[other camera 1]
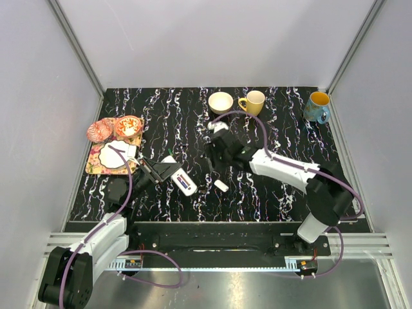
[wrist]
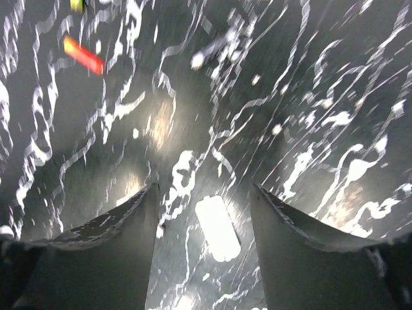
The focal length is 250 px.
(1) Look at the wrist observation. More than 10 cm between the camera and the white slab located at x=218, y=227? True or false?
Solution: True.
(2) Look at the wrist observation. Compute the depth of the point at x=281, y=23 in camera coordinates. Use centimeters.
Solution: 21.7
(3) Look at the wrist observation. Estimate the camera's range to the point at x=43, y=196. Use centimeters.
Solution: 27.5
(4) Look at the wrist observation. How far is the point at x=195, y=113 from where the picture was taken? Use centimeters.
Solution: 23.9
